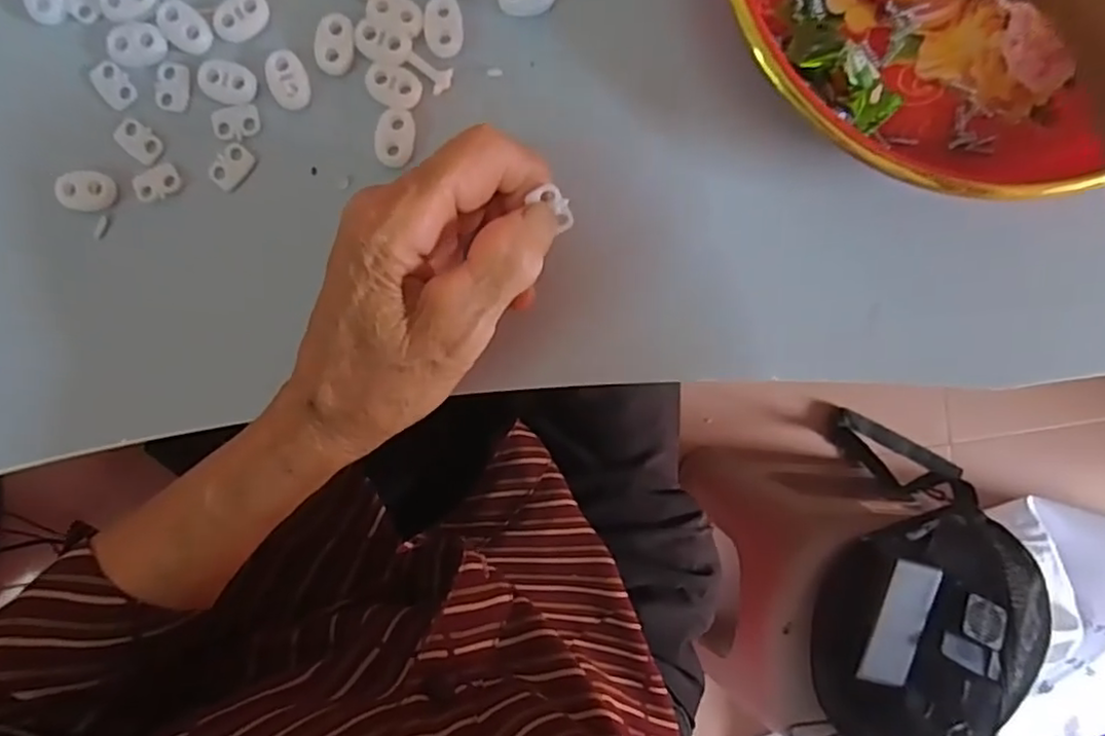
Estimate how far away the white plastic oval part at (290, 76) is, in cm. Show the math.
Opposite edges: (275, 50), (299, 110)
Real size ≈ 2.6 cm
Size in pixels = √((299 - 275)² + (110 - 50)²) = 65 px
Focal length ≈ 670 px
Distance = focal length · real size / size in pixels = 670 · 2.6 / 65 = 26.8 cm
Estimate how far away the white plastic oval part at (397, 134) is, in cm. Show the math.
Opposite edges: (394, 108), (394, 168)
Real size ≈ 2.4 cm
Size in pixels = 168 - 108 = 60 px
Distance = focal length · real size / size in pixels = 670 · 2.4 / 60 = 26.8 cm
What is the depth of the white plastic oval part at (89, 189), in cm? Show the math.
Opposite edges: (53, 190), (118, 190)
Real size ≈ 2.5 cm
Size in pixels = 118 - 53 = 65 px
Distance = focal length · real size / size in pixels = 670 · 2.5 / 65 = 25.8 cm
